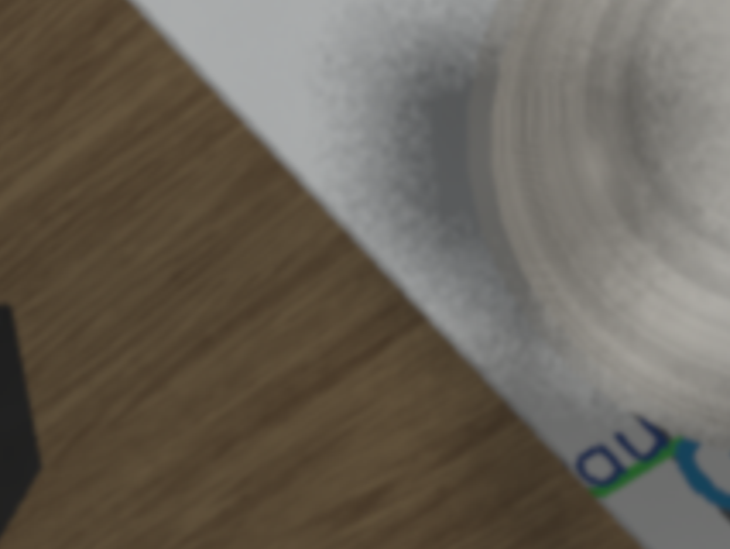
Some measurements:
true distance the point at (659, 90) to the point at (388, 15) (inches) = 1.5
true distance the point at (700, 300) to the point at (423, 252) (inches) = 1.6
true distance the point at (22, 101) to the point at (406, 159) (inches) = 42.7
